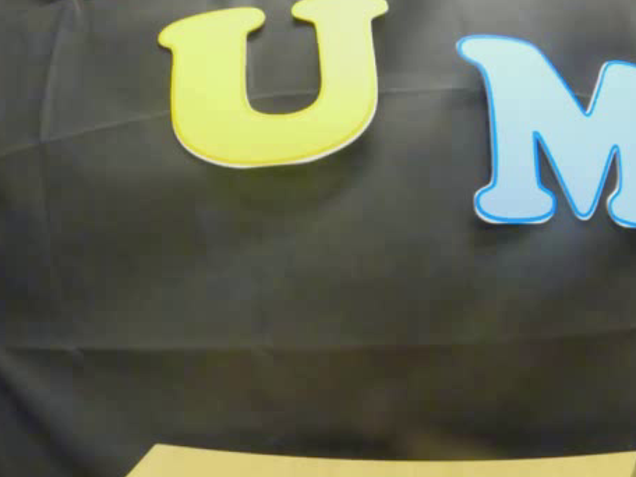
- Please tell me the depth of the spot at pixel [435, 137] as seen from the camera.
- It's roughly 0.592 meters from the lens.
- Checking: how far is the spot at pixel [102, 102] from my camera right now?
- It's about 0.645 meters away.
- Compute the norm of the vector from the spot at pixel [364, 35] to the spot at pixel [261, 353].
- Close to 0.560 meters.
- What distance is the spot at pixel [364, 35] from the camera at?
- It's about 0.598 meters away.
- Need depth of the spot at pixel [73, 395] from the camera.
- About 0.678 meters.
